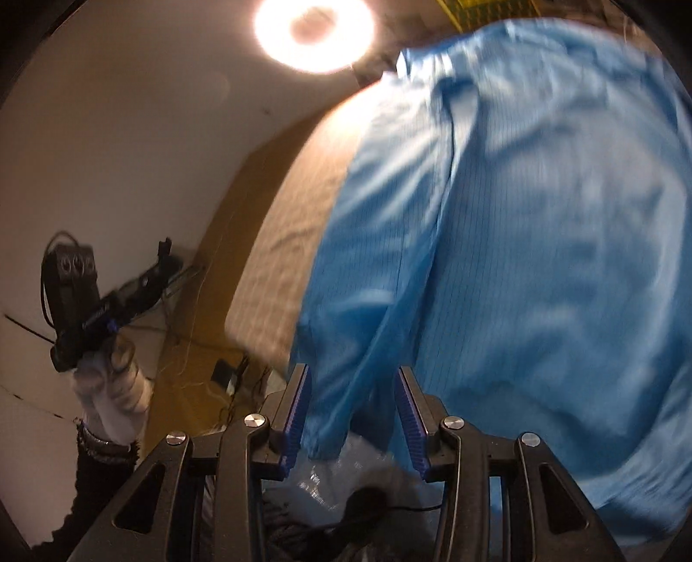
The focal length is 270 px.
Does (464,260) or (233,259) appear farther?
(233,259)

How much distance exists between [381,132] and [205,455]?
38.7cm

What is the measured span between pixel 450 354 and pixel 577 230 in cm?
14.2

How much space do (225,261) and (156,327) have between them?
1.132 m

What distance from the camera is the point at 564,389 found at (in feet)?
0.416

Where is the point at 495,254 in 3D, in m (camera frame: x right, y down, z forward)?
(0.119, -0.022, 0.190)

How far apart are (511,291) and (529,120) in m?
0.172

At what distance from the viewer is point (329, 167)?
0.453 m

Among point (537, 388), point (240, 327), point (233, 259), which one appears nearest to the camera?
point (537, 388)

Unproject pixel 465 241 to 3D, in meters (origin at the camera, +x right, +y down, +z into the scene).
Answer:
(0.101, -0.034, 0.210)

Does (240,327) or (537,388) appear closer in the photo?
(537,388)

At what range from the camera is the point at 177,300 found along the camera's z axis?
2201mm

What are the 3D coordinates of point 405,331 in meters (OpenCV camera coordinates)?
(0.050, 0.042, 0.218)

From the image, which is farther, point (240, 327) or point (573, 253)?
point (240, 327)

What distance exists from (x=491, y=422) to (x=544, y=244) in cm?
13.9

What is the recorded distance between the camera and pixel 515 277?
177 millimetres

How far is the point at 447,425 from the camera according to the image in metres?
0.072

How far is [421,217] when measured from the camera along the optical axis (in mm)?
252

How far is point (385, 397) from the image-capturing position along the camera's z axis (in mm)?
219

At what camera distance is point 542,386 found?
0.139 m

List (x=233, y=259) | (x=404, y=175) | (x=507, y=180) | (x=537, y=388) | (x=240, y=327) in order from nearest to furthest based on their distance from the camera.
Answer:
(x=537, y=388), (x=507, y=180), (x=404, y=175), (x=240, y=327), (x=233, y=259)

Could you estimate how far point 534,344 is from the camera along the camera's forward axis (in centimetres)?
15.4

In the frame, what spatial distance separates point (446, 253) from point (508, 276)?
0.058 meters
